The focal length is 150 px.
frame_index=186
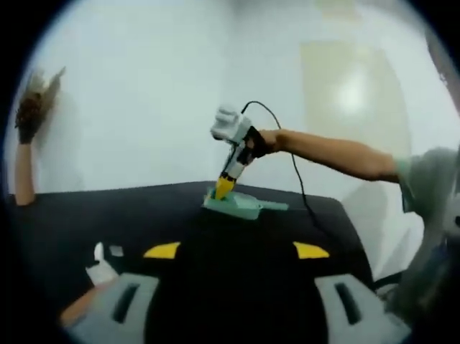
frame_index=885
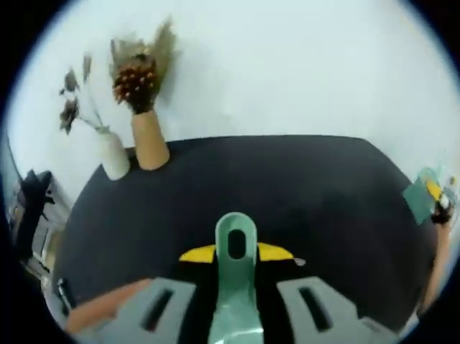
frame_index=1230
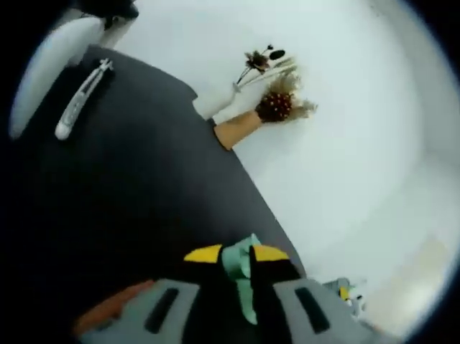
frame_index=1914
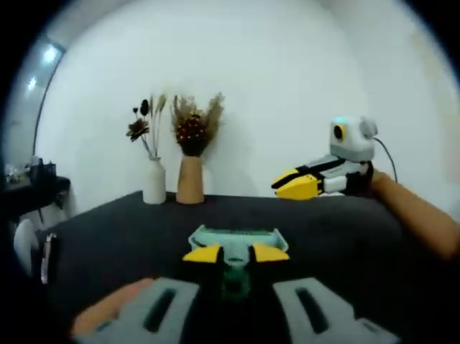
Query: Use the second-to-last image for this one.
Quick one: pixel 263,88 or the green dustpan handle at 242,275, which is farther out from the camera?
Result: Pixel 263,88
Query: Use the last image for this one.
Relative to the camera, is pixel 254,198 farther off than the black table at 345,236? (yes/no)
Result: Yes
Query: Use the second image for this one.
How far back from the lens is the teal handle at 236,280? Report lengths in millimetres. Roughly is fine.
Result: 92 millimetres
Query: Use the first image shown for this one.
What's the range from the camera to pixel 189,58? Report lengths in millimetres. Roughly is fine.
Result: 596 millimetres
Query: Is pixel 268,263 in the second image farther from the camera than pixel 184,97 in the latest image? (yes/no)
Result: No
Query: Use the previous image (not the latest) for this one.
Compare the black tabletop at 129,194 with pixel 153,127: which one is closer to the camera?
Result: The black tabletop at 129,194
